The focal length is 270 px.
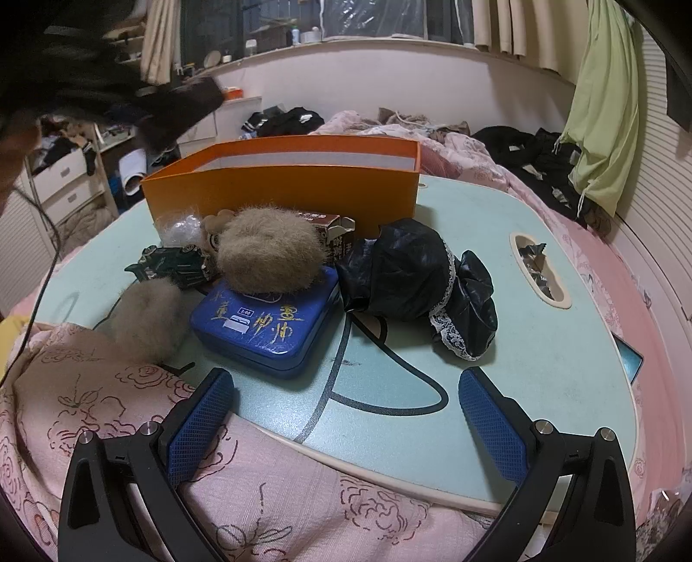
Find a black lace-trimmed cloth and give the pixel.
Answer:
(415, 276)

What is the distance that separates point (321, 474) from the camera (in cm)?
8.0

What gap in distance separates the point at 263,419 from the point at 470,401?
0.092 metres

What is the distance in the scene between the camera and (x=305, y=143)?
27.1cm

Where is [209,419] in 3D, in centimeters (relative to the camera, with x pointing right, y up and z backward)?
(-4.9, -4.7, -8.1)

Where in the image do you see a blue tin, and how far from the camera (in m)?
[268, 320], 0.123 m

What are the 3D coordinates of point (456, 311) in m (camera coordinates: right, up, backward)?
(0.057, -0.010, -0.126)

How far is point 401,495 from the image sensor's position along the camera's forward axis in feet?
0.263

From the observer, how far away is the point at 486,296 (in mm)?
123

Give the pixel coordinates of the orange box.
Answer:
(281,190)

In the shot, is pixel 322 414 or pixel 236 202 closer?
pixel 322 414

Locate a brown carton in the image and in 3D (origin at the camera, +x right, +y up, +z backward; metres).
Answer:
(333, 235), at (-0.007, 0.034, -0.161)

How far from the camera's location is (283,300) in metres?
0.132

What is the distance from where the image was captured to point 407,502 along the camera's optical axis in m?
0.076

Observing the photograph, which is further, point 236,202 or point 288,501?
point 236,202

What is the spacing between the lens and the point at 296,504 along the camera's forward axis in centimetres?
6.5

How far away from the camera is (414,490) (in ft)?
0.265

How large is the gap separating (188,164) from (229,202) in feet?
0.423

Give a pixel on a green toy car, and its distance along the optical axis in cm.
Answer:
(173, 263), 15.4 cm

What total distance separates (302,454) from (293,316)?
63mm

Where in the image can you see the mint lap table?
(502, 311)

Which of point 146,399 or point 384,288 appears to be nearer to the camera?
point 146,399

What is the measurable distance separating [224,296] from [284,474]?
95 mm
